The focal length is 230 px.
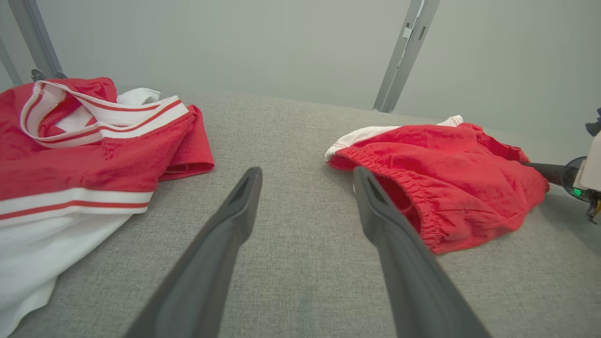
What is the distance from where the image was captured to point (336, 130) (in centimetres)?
33.4

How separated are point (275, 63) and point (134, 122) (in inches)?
21.06

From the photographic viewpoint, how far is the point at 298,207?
213 mm

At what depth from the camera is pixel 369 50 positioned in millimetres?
665

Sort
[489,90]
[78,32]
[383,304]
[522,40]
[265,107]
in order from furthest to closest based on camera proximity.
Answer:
[489,90], [522,40], [78,32], [265,107], [383,304]

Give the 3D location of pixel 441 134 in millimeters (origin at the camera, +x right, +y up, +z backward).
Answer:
(156, 30, -252)

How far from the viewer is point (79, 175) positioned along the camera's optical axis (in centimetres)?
14.6

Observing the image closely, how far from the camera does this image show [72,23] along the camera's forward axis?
1.892 ft

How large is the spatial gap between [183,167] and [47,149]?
12.7 centimetres

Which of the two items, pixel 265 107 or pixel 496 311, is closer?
pixel 496 311

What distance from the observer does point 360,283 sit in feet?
0.558

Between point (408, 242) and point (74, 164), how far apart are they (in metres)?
0.214

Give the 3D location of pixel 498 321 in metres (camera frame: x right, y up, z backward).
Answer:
(0.148, -0.120, -0.162)

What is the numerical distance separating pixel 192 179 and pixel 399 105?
741 millimetres

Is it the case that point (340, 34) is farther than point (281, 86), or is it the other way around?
point (281, 86)

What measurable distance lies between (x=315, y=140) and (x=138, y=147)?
0.193 metres

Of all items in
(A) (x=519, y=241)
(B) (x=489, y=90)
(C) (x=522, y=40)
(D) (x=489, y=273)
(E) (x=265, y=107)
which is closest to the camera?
(D) (x=489, y=273)

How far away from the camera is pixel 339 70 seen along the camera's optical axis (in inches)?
27.40

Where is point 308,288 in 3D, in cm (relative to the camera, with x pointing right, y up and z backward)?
(0.6, -9.0, -16.2)

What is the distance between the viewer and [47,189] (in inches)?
5.77

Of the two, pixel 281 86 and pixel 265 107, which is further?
pixel 281 86

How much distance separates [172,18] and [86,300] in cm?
68.3

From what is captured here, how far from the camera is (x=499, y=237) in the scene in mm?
220
